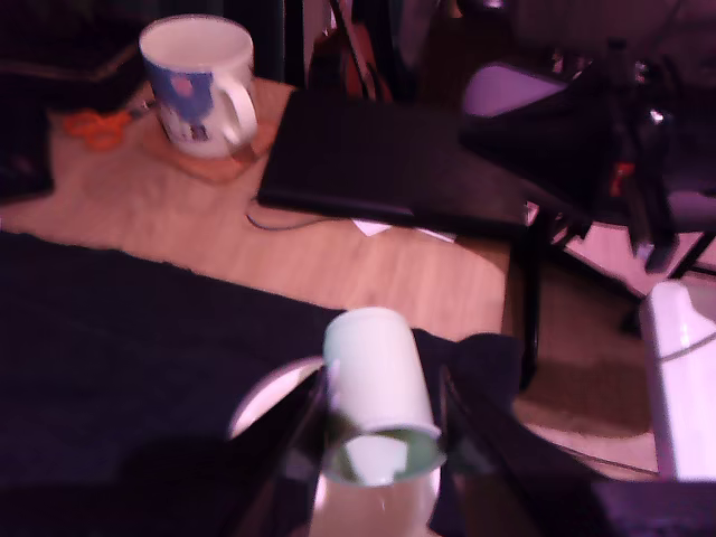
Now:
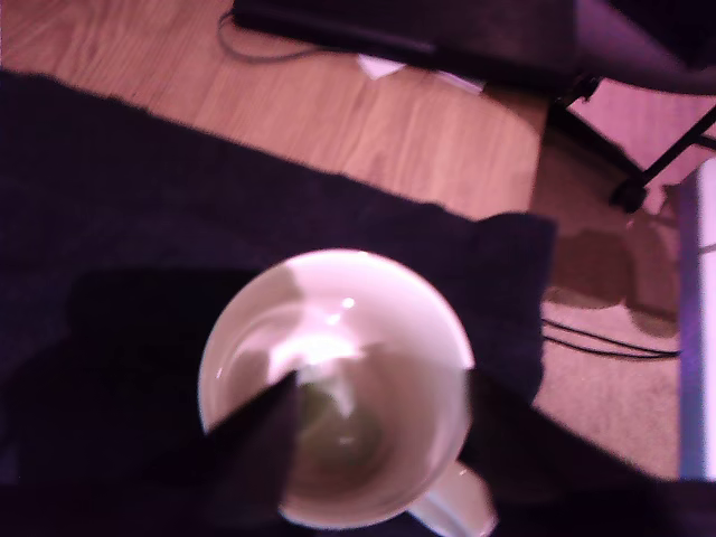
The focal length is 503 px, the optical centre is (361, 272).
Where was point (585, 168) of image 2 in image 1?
[590, 300]
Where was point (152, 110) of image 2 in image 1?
[196, 269]
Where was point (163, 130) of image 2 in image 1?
[203, 284]
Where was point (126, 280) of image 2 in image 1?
[170, 400]
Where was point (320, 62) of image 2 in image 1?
[324, 227]
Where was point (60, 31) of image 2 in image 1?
[128, 217]
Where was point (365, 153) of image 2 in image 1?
[362, 293]
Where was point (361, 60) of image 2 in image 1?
[356, 224]
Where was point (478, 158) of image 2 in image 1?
[454, 292]
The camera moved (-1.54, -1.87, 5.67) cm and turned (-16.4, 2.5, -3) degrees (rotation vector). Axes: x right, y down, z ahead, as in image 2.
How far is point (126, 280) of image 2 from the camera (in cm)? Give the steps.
In image 1: (170, 400)
Lens distortion: small
With the camera's turn undone = (170, 400) rotated by (16.4, -2.5, 3) degrees = (147, 244)
Parallax in y = 244 - 280 = -36 px
Pixels from centre = 244 - 272 = -28 px
Depth = (focal length * move down - pixels from centre * move ahead) / parallax = (503 * (-1.87) - (-28) * 5.67) / (-36) = (-940.61 - (-158.76)) / (-36) = -781.85 / (-36) = 21.7 cm
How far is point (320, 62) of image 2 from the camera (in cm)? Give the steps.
In image 1: (324, 227)
Lens distortion: small
With the camera's turn undone = (324, 227) rotated by (16.4, -2.5, 3) degrees = (305, 71)
Parallax in x = 305 - 320 = -15 px
Pixels from centre = 305 - 361 = -56 px
Depth = (focal length * move right - pixels from centre * move ahead) / parallax = (503 * (-1.54) - (-56) * 5.67) / (-15) = (-774.62 - (-317.52)) / (-15) = -457.1 / (-15) = 30.5 cm
